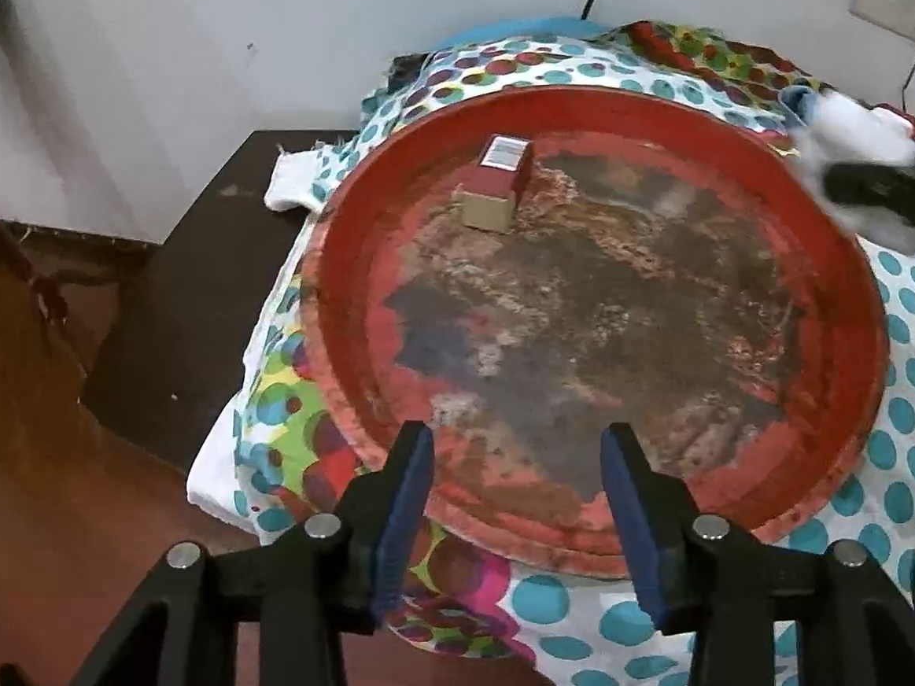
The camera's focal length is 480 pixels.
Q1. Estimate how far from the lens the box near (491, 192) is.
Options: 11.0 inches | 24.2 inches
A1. 11.0 inches

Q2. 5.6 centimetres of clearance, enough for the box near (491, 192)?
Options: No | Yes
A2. Yes

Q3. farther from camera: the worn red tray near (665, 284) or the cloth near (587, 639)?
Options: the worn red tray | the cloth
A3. the worn red tray

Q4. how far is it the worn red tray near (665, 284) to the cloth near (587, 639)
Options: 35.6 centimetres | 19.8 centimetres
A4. 19.8 centimetres

